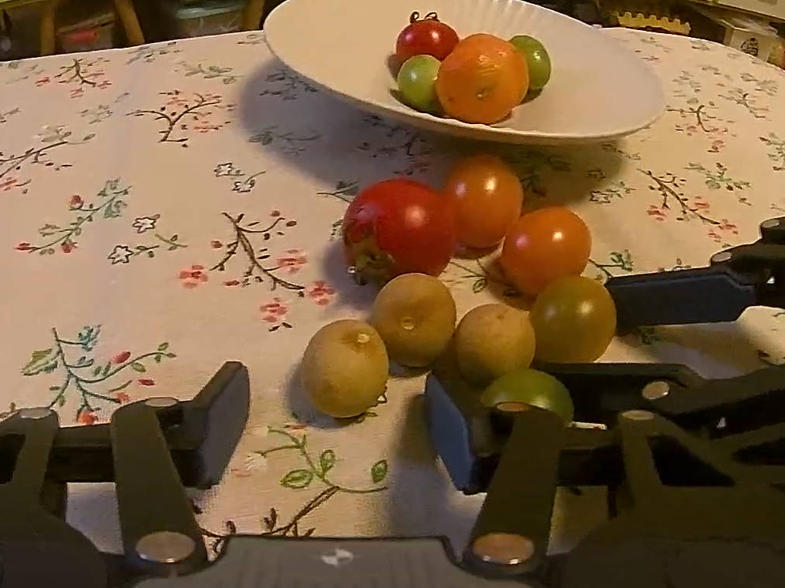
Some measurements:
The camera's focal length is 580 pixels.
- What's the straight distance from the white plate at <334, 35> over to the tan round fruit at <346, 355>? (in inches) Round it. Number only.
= 8
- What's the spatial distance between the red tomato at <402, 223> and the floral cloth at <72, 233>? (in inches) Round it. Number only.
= 5
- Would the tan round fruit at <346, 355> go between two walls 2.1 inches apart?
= Yep
